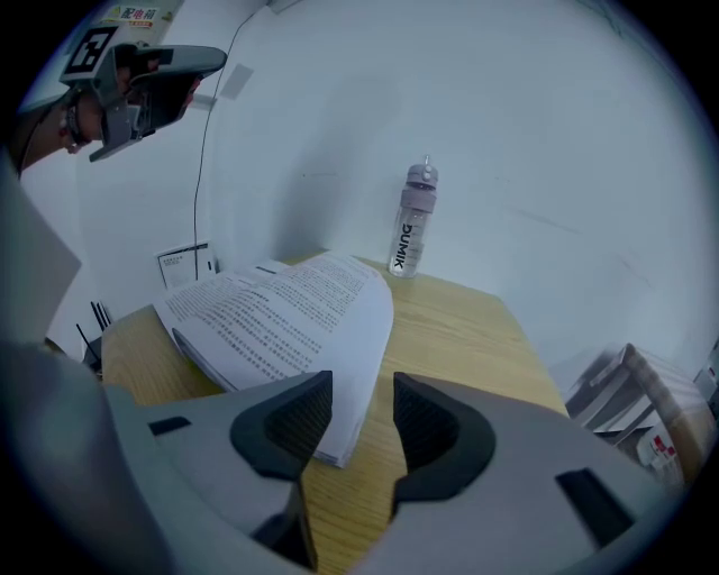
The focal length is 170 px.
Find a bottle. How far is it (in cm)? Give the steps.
Pixel: (416, 219)
Edge pixels: (398, 213), (429, 220)
Size in the image = √((429 - 398)² + (220 - 213)²) = 32 px
True size ≈ 7.5 cm
Depth = focal length · true size / size in the image = 170 · 7.5 / 32 = 39.8 cm
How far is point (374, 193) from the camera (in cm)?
46.2
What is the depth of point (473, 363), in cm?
18.9
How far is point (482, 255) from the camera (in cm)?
40.2
